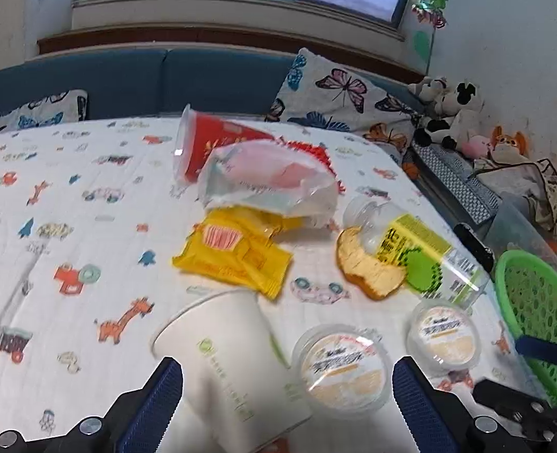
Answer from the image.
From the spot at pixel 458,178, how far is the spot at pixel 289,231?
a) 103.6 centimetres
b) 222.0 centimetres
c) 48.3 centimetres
a
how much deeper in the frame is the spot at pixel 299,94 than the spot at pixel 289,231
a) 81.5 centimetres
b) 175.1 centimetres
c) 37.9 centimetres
a
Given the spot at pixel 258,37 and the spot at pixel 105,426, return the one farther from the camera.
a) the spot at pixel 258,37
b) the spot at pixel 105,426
a
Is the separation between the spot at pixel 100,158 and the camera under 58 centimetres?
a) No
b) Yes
b
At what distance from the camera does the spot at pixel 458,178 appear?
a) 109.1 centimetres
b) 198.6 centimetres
a
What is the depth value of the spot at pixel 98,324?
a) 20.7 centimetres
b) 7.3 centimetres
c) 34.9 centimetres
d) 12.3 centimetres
a
